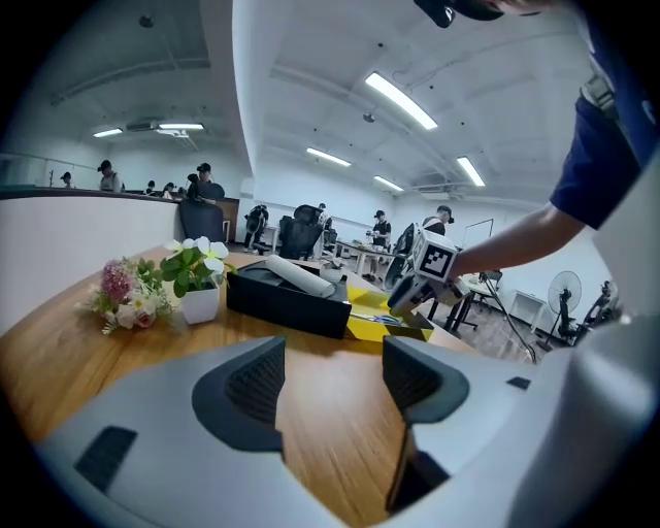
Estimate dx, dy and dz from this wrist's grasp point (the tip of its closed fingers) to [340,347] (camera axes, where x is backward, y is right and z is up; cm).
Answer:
(-15.7, 0.8, -10.0)

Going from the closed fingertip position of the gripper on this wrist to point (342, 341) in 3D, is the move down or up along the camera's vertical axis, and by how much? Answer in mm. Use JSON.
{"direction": "down", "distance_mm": 98}

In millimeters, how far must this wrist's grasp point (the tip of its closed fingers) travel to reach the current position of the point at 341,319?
176

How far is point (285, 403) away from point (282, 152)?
5.536 metres

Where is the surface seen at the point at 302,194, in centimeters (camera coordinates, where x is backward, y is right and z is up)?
(-468.4, -94.6, 222.4)

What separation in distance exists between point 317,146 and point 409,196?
3826mm

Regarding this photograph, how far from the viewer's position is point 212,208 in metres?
0.935

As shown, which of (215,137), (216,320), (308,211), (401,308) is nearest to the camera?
(216,320)

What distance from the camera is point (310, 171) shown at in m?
4.571

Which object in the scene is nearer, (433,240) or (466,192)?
(433,240)

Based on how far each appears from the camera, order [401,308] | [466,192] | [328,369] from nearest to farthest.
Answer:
[328,369] < [401,308] < [466,192]

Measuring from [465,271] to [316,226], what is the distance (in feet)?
4.666

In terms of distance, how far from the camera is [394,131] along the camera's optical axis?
2.578 metres

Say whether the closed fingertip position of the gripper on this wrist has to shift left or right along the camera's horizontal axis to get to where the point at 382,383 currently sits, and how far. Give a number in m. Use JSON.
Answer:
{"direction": "right", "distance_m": 0.068}

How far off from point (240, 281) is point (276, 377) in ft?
0.819

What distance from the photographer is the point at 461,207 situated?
3769mm

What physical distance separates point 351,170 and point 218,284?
5.846 metres

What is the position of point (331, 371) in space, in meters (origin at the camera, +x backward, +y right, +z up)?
(-0.208, -0.001, -0.163)

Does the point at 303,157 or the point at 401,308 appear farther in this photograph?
the point at 303,157

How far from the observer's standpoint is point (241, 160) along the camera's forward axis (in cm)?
266.9

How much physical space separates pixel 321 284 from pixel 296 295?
54 millimetres

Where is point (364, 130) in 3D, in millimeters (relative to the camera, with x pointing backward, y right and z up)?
(-2955, 754, 3134)

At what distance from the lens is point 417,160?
360.6cm

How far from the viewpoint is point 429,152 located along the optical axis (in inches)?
117.82

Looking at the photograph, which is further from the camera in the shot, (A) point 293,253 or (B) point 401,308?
(A) point 293,253

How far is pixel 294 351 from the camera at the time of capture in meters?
0.233

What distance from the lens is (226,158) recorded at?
10.807ft
